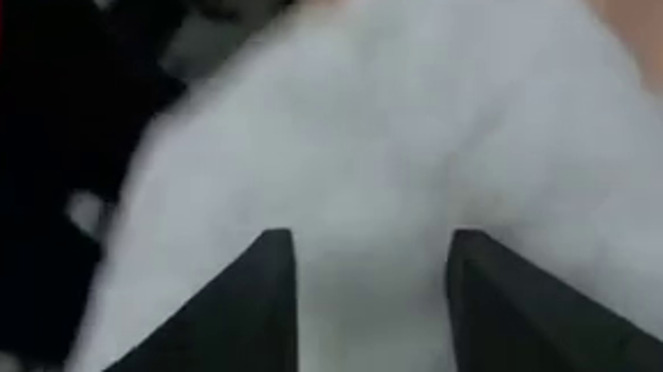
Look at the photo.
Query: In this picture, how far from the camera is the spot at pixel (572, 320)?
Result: 7.8 centimetres.
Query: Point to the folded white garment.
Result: (485, 148)
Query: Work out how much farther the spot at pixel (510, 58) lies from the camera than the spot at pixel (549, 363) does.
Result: 4.4 centimetres.
